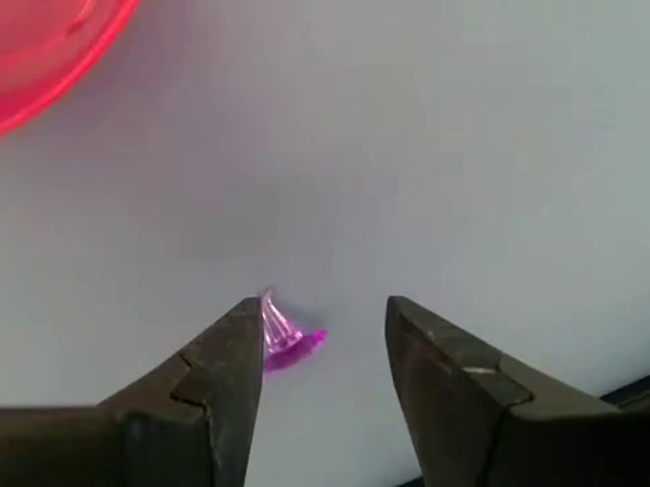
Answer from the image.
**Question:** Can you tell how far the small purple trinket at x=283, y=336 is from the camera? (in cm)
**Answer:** Approx. 13.8 centimetres.

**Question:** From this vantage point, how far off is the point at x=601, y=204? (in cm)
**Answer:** Approx. 15.3 centimetres.

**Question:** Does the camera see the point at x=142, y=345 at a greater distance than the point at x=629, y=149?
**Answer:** No.

